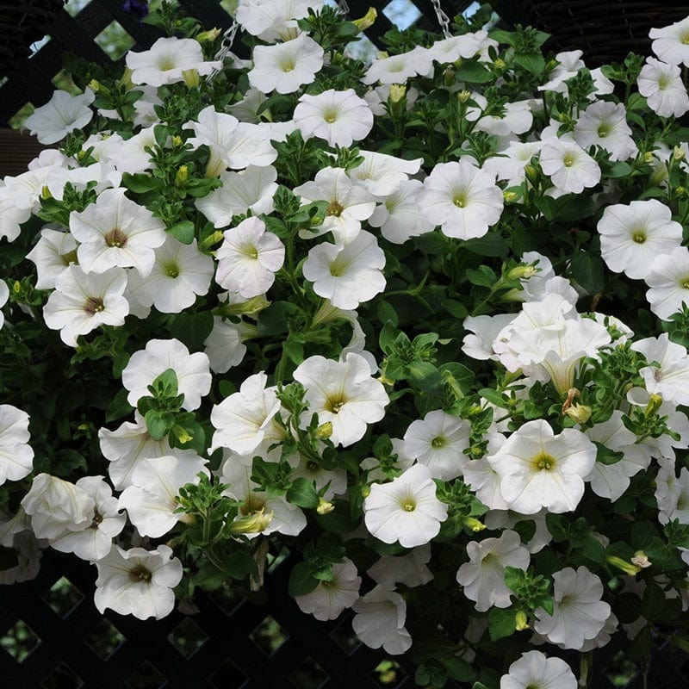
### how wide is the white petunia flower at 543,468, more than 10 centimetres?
no

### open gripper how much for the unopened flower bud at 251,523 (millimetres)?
12 millimetres

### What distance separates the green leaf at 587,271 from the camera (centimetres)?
120.1 centimetres

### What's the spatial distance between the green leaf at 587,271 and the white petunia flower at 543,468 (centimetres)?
22.2 centimetres

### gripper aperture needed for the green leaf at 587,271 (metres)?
0.023 metres

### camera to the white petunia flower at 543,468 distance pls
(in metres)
1.031 metres

